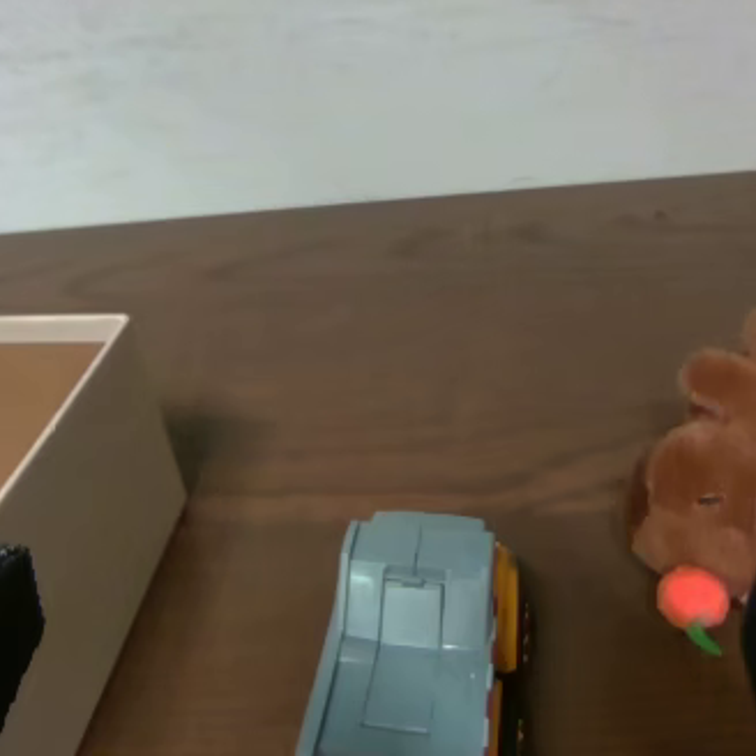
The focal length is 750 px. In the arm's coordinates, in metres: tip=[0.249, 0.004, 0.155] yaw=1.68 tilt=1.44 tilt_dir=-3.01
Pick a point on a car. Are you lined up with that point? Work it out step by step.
Car: pixel (411, 632)
Spot straight below the gripper: below the picture
Error right in the picture ≈ -0.006 m
Error up in the picture ≈ 0.069 m
Picture right, in the arm's axes = (cos(yaw), sin(yaw)) = (cos(1.68), sin(1.68)) = (-0.109, 0.994)
Picture up, in the arm's axes = (-sin(yaw), cos(yaw)) = (-0.994, -0.109)
Move = error right × picture right + error up × picture up = -0.006 × (-0.109, 0.994) + 0.069 × (-0.994, -0.109) = (-0.068, -0.013) m
New position = tip + move = (0.249, 0.004) + (-0.068, -0.013) = (0.181, -0.009) m
Length of the move = √((-0.068)² + (-0.013)²) = 0.069 m
Lined up (within 0.02 m)? 0.069 ≥ 0.02, so no
